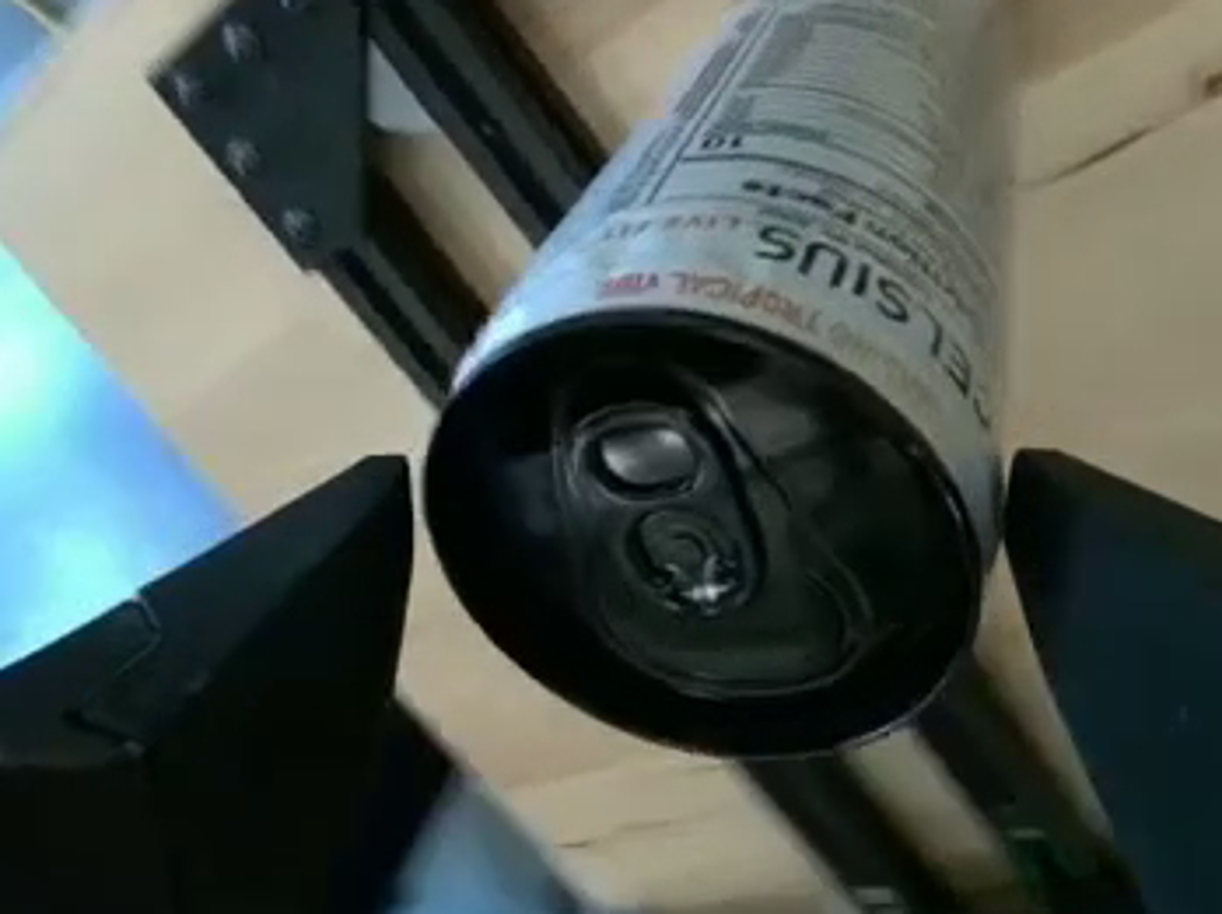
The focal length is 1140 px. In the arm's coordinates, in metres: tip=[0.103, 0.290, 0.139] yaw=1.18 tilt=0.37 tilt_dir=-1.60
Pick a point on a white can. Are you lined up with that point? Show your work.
White can: pixel (768, 337)
Where the gripper would land: (722, 510)
Gap right in the image ≈ 0.005 m
Gap up in the image ≈ 0.024 m
Image right, in the arm's axes = (cos(yaw), sin(yaw)) = (cos(1.18), sin(1.18)) = (0.381, 0.925)
Image up, in the arm's axes = (-sin(yaw), cos(yaw)) = (-0.925, 0.381)
Move = gap right × image right + gap up × image up = 0.005 × (0.381, 0.925) + 0.024 × (-0.925, 0.381) = (-0.020, 0.014) m
Target = tip + move = (0.103, 0.290) + (-0.020, 0.014) = (0.083, 0.304) m
Distance to move = √((-0.020)² + 0.014²) = 0.024 m
Lined up (within 0.02 m)? 0.024 ≥ 0.02, so no
